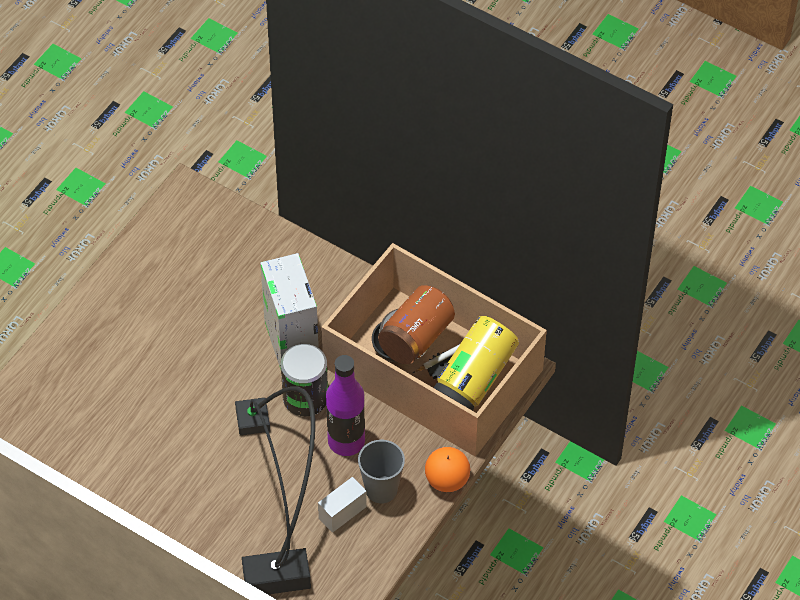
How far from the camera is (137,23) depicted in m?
5.658

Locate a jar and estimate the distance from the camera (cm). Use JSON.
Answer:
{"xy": [477, 362], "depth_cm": 412.6}

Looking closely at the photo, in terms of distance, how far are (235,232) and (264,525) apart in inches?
22.44

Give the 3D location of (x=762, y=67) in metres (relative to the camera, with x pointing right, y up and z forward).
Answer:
(0.776, 0.498, 5.597)

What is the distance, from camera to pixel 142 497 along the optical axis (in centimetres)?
415.0

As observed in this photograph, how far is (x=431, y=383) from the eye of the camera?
14.002 feet

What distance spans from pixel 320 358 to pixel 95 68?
5.332 feet

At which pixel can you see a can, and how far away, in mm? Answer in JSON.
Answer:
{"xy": [306, 376], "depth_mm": 4148}

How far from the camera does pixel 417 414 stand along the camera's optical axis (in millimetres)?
4209

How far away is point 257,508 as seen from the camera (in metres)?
4.140

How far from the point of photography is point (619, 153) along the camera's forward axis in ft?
14.047

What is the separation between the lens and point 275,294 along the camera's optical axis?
13.642 feet

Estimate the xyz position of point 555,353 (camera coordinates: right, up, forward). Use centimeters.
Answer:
(28.9, -10.0, 486.5)

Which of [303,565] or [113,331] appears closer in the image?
[303,565]

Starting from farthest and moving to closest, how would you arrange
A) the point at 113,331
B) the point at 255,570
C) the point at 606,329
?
the point at 606,329, the point at 113,331, the point at 255,570

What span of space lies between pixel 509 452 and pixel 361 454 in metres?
1.010

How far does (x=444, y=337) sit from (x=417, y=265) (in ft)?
0.442

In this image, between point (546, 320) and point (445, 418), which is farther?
point (546, 320)

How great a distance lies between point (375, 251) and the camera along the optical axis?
4.967 m
